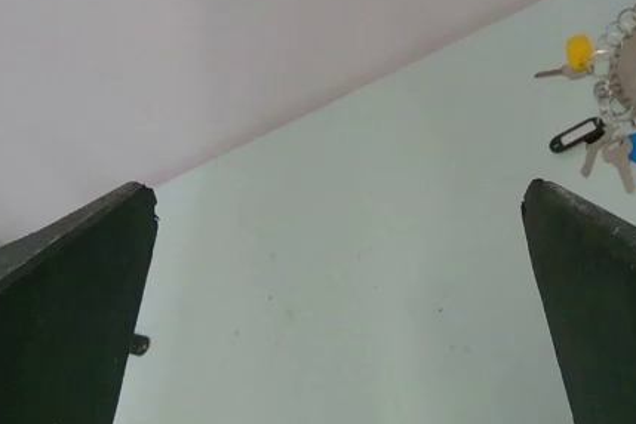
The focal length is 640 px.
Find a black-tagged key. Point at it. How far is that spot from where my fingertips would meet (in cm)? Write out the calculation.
Where the fingertips would meet: at (339, 196), depth ~ 14.9 cm
Black-tagged key: at (577, 135), depth ~ 53.8 cm
Forward = object depth - fingertip depth = 53.8 - 14.9 = 38.9 cm
Right of the fingertips ~ 20.0 cm
Down from the fingertips ~ -0.6 cm
Straight-line distance = sqrt(forward**2 + right**2 + down**2) = sqrt(38.9**2 + 20.0**2 + (-0.6)**2) = 43.7 cm
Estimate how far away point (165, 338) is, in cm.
68.4
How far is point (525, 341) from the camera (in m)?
0.457
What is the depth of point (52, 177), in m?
0.895
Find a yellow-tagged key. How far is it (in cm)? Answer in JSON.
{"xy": [578, 49], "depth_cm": 59.9}
